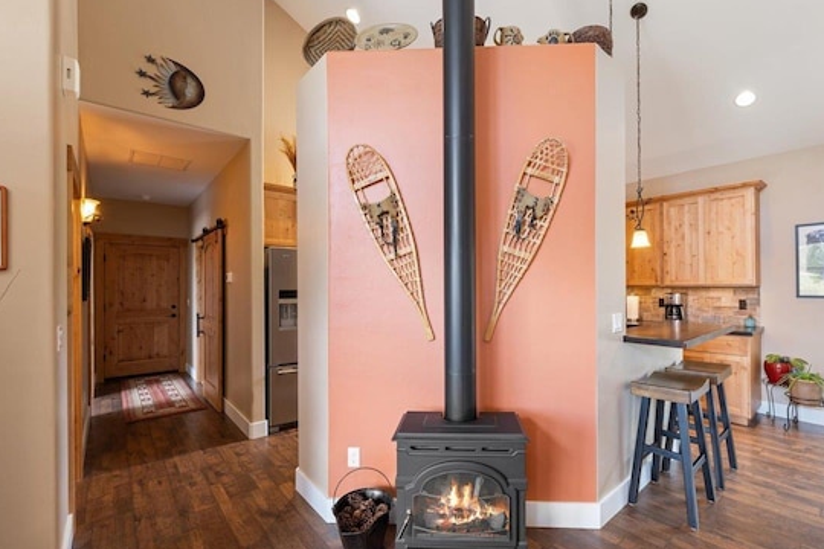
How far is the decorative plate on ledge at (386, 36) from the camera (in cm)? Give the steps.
Endpoints: (357, 37), (417, 35)
Physical size ~ 35.4 cm
Size in pixels = sqrt((417 - 357)**2 + (37 - 35)**2) = 60 px
Focal length ~ 400 px
Depth = focal length * physical size / size in pixels = 400 * 35.4 / 60 = 236.0 cm
